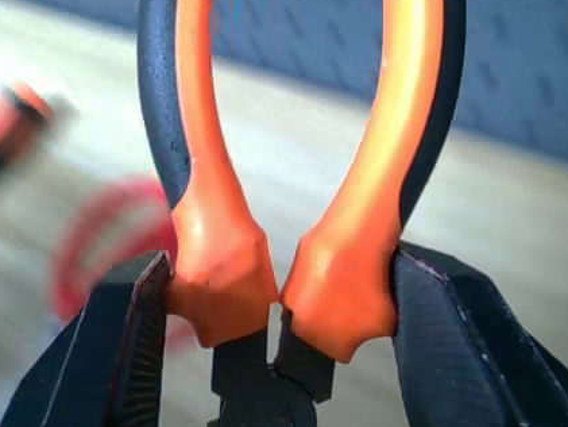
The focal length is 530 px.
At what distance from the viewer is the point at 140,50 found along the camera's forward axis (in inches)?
3.59

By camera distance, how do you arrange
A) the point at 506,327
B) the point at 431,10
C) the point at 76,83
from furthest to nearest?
1. the point at 76,83
2. the point at 431,10
3. the point at 506,327

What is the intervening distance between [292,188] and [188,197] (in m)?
0.18

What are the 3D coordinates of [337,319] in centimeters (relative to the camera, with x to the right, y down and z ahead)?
(0.9, 1.8, 8.9)

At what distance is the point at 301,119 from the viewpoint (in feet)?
0.95

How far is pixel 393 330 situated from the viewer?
0.09 meters

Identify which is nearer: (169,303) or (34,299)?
(169,303)

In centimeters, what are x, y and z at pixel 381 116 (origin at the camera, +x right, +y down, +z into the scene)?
(1.6, -1.6, 9.3)

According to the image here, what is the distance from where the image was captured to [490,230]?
9.52 inches

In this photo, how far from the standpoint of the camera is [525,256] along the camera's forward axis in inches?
9.22

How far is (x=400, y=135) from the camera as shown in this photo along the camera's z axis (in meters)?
0.09

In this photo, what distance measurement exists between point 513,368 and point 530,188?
204 millimetres

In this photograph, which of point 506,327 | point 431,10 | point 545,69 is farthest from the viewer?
point 545,69

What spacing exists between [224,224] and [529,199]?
0.656 ft

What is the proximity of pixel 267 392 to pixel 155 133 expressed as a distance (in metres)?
0.05

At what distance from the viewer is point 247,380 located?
0.293 ft

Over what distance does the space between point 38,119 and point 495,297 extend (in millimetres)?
306

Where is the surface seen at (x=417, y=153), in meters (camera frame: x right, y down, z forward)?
(0.022, -0.010, 0.091)

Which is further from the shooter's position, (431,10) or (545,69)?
(545,69)

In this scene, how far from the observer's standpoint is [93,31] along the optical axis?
0.37 meters

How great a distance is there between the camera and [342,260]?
0.09 m

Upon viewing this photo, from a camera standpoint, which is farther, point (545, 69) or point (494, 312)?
point (545, 69)
